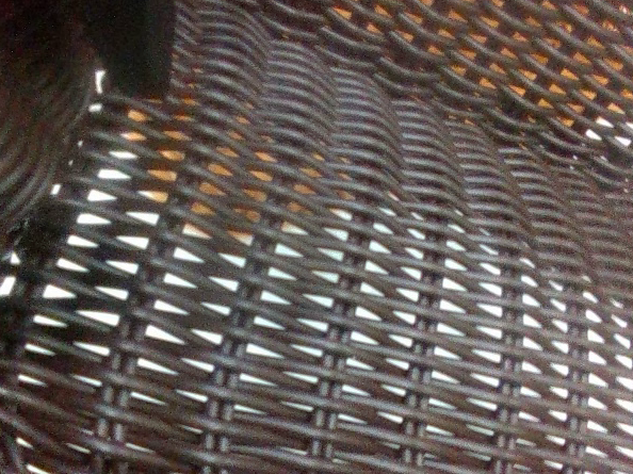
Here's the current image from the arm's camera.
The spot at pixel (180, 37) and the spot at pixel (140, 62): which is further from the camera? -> Looks like the spot at pixel (180, 37).
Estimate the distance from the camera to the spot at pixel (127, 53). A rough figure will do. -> The spot at pixel (127, 53) sits about 0.10 m away.
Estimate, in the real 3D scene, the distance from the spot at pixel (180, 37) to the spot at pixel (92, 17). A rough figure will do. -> Just about 0.08 m.
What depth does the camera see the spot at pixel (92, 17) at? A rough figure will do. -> It's about 0.09 m away.
